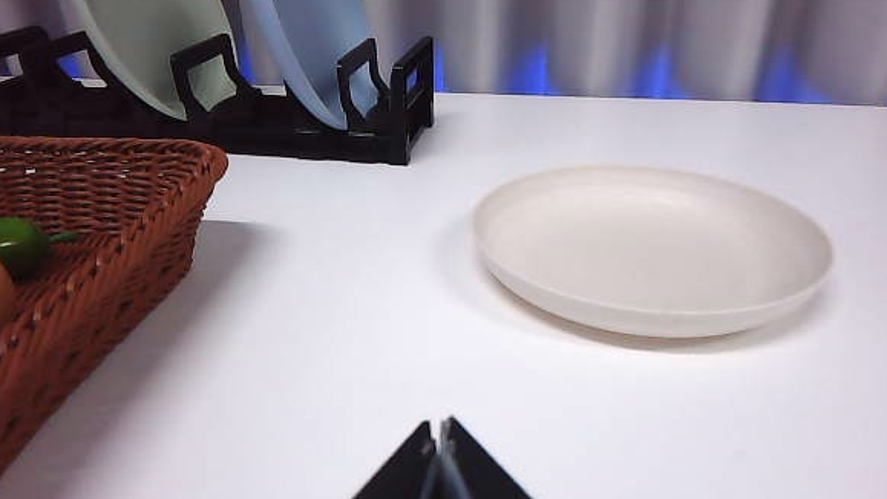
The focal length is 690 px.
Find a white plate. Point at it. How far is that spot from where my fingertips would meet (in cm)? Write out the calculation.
Where the fingertips would meet: pixel (445, 471), depth ≈ 12.3 cm
White plate: pixel (653, 247), depth ≈ 42.9 cm
Ahead = object depth − fingertip depth = 42.9 − 12.3 = 30.6 cm
Right of the fingertips ≈ 13.2 cm
Down from the fingertips ≈ -6.6 cm
Total distance = √(ahead² + right² + down²) = √(30.6² + 13.2² + (-6.6)²) = 34.0 cm
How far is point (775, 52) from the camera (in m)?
0.724
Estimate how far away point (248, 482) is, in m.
0.273
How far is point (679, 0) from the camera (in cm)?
72.2
